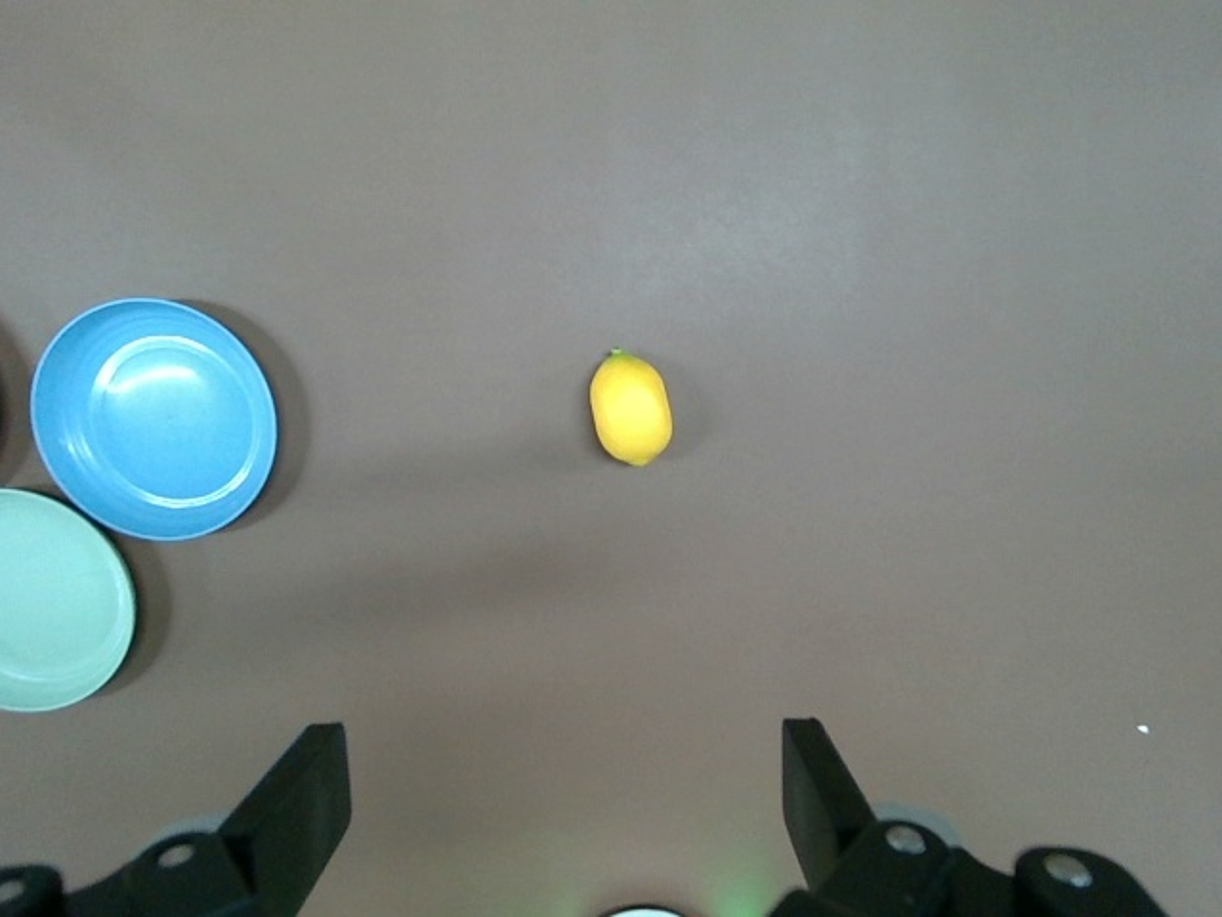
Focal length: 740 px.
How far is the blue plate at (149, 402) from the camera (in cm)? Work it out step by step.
Real size ~ 19.8 cm
Opposite edges: (33, 419), (275, 419)
Size in the image = 275 - 33 = 242 px
Depth = focal length * real size / size in the image = 740 * 19.8 / 242 = 60.5 cm
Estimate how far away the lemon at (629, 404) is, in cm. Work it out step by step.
Real size ~ 9.4 cm
Opposite edges: (618, 348), (642, 466)
Size in the image = sqrt((642 - 618)**2 + (466 - 348)**2) = 120 px
Depth = focal length * real size / size in the image = 740 * 9.4 / 120 = 58.0 cm
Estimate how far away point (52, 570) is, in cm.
64.1
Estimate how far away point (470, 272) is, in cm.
59.9
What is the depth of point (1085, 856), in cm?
9.6
